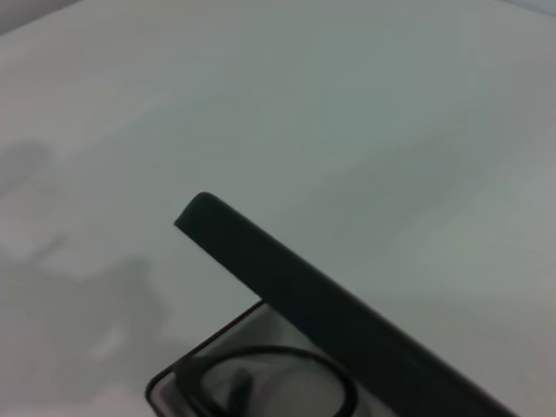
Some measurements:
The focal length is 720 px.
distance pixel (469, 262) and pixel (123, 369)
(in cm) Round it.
16 centimeters

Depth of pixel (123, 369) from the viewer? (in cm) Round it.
32 centimeters

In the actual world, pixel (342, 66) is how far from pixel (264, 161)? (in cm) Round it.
11 centimeters

